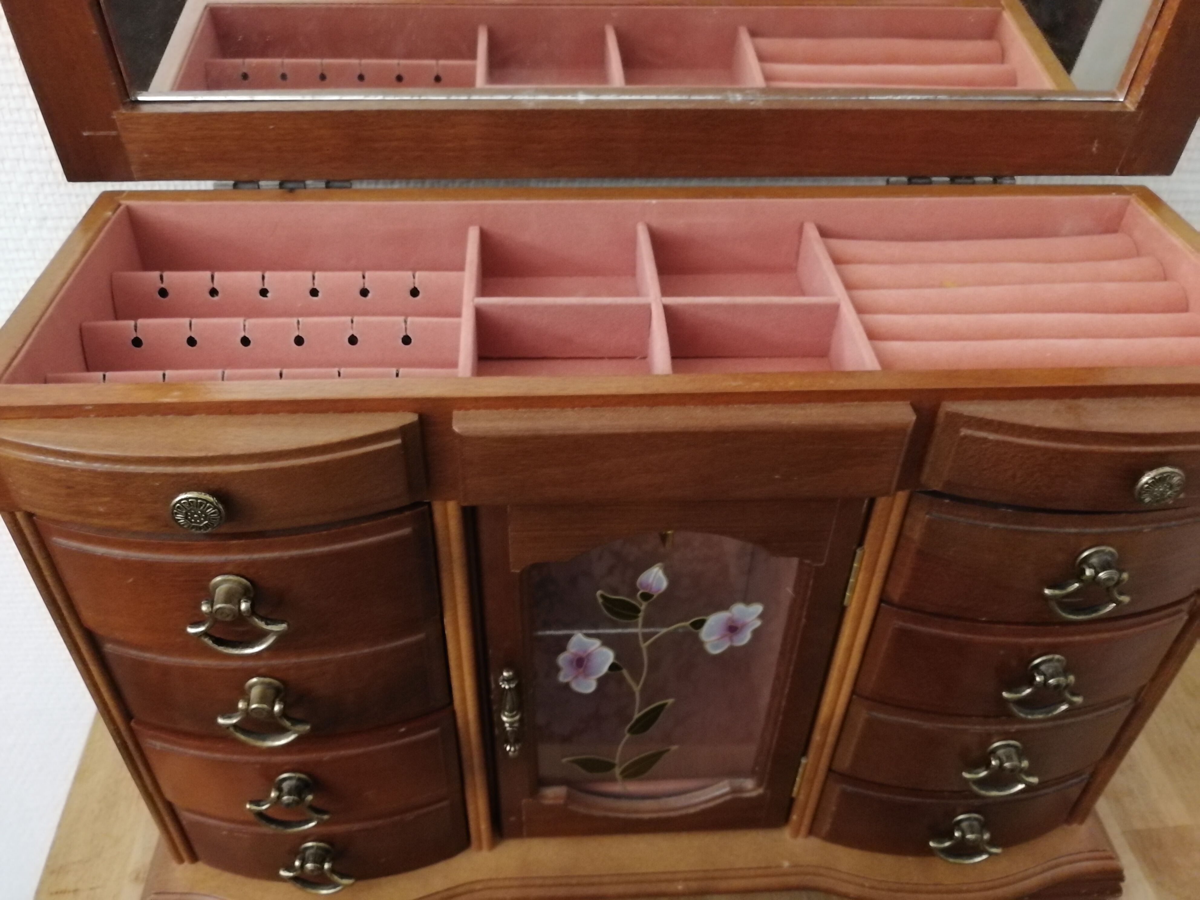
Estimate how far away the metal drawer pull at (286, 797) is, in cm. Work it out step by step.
Endpoints: (250, 812), (312, 780)
Actual span ≈ 2.4 cm
Span in the image = √((312 − 250)² + (812 − 780)²) = 70 px
Focal length ≈ 940 px
Depth = focal length × actual span / span in the image = 940 × 2.4 / 70 = 32.2 cm
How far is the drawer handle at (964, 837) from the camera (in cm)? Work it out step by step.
Endpoints: (930, 848), (983, 817)
Actual span ≈ 2.3 cm
Span in the image = √((983 − 930)² + (848 − 817)²) = 61 px
Depth = focal length × actual span / span in the image = 940 × 2.3 / 61 = 35.4 cm
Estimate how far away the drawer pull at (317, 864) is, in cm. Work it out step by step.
Endpoints: (303, 843), (350, 885)
Actual span ≈ 2.3 cm
Span in the image = √((350 − 303)² + (885 − 843)²) = 63 px
Depth = focal length × actual span / span in the image = 940 × 2.3 / 63 = 34.3 cm
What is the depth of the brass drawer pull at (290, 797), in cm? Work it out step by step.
Endpoints: (249, 811), (312, 780)
Actual span ≈ 2.4 cm
Span in the image = √((312 − 249)² + (811 − 780)²) = 70 px
Depth = focal length × actual span / span in the image = 940 × 2.4 / 70 = 32.2 cm
